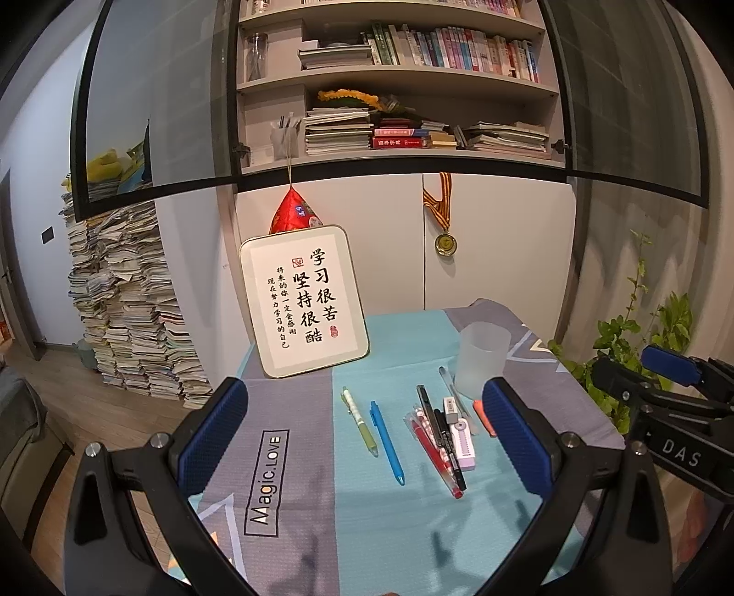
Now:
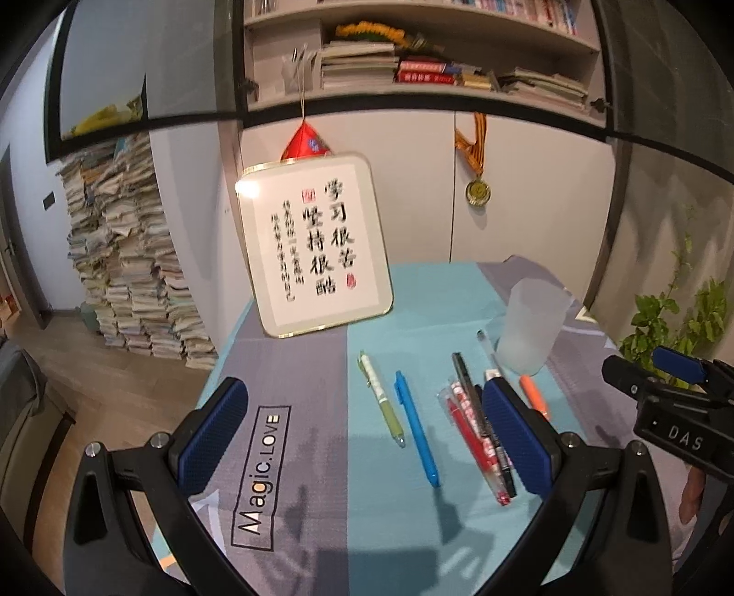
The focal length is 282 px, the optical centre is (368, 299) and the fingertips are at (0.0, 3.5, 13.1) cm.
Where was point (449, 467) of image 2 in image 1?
[413, 470]
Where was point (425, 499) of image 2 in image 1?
[396, 495]
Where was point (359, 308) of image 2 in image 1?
[341, 353]
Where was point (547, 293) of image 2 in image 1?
[494, 333]
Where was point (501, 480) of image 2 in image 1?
[453, 478]
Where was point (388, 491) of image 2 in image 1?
[366, 489]
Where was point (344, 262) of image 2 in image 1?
[327, 317]
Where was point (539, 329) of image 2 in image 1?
[487, 363]
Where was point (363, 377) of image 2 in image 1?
[345, 406]
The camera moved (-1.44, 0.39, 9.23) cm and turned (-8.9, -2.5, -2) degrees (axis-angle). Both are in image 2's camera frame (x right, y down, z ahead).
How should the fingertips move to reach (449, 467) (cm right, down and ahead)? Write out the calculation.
Match in image 1: (413, 470)
Lens distortion: too large to triangulate
Estimated depth ≈ 21.4 cm
Right of the camera ≈ 7.3 cm
Down from the camera ≈ 15.2 cm
From the fingertips = (right, down, depth) - fingertips = (7.3, 15.2, 21.4) - (0.0, 3.5, 13.1) = (7.3, 11.7, 8.3) cm
Between the fingers? no
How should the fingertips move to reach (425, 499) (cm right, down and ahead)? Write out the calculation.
Match in image 1: (396, 495)
Lens distortion: large, but it has little effect on this depth
Without the rotation = (396, 495) rotated by (8.9, 2.5, 2) degrees = (400, 438)
Shift in y = 438 - 499 = -61 px
Pixels from centre = 438 - 299 = 139 px
Depth = (focal length · move down - pixels from centre · move ahead) / shift = (282 · 0.39 - 139 · 9.23) / (-61) = (109.98 - 1282.97) / (-61) = -1172.99 / (-61) = 19.2 cm
Right of the camera ≈ 4.9 cm
Down from the camera ≈ 17.1 cm
From the fingertips = (right, down, depth) - fingertips = (4.9, 17.1, 19.2) - (0.0, 3.5, 13.1) = (4.9, 13.6, 6.1) cm
Between the fingers? no
